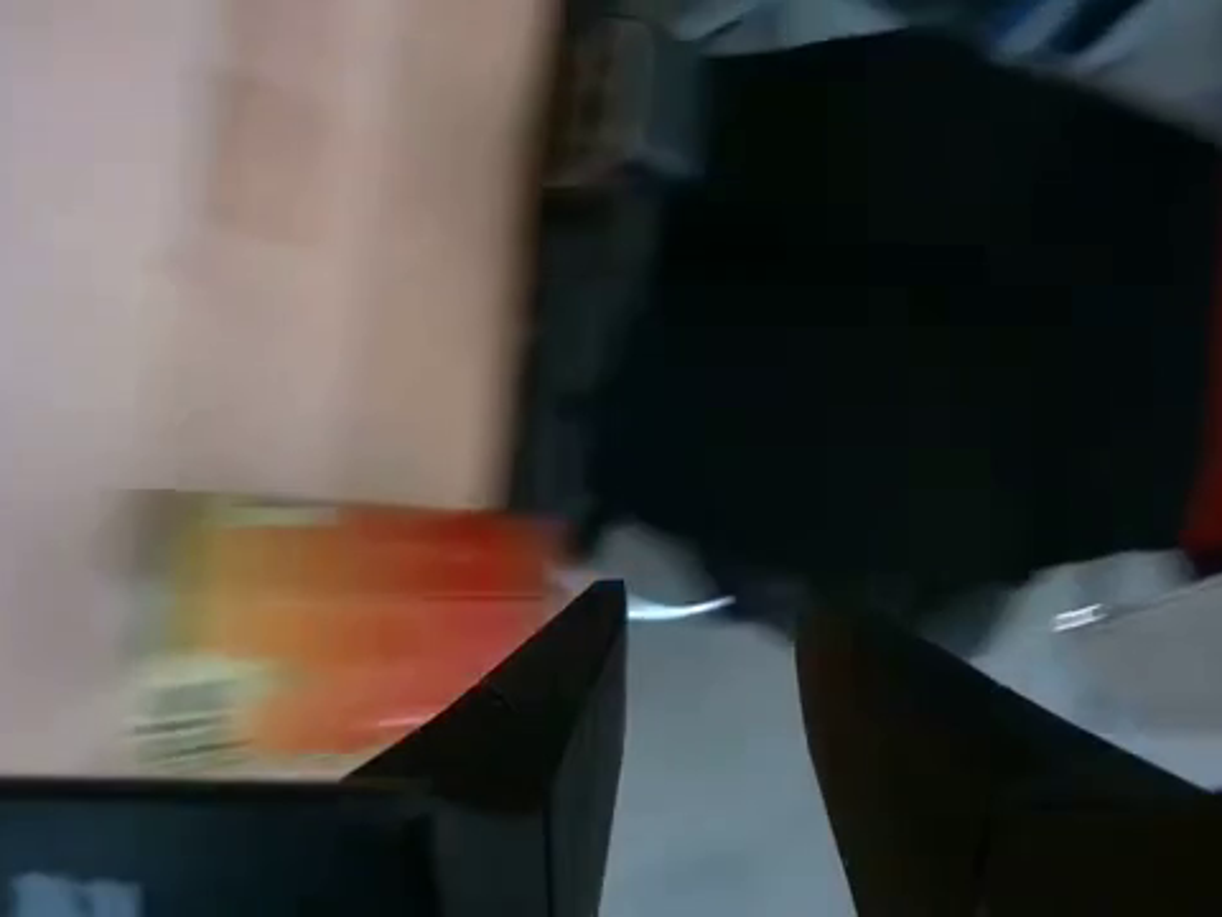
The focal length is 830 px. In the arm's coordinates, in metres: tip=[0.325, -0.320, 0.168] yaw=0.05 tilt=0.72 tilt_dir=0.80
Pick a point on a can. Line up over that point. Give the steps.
Can: at (357, 625)
Where the gripper would land: (438, 589)
Gap right in the picture ≈ -0.019 m
Gap up in the picture ≈ -0.007 m
Picture right, in the arm's axes = (cos(yaw), sin(yaw)) = (cos(0.05), sin(0.05)) = (0.999, 0.050)
Picture up, in the arm's axes = (-sin(yaw), cos(yaw)) = (-0.050, 0.999)
Move = gap right × picture right + gap up × picture up = -0.019 × (0.999, 0.050) + (-0.007) × (-0.050, 0.999) = (-0.019, -0.008) m
Goal = tip + move = (0.325, -0.320) + (-0.019, -0.008) = (0.306, -0.328) m
Length of the move = √((-0.019)² + (-0.008)²) = 0.021 m
Lined up already (within 0.02 m)? 0.021 ≥ 0.02, so no
